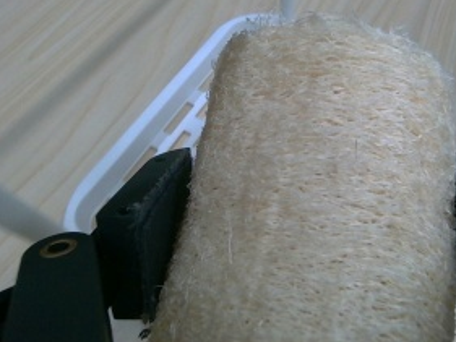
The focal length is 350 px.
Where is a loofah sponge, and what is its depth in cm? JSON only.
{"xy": [325, 198], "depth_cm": 6.2}
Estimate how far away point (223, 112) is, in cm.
7.5
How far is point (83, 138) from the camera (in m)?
0.182
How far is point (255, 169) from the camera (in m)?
0.066
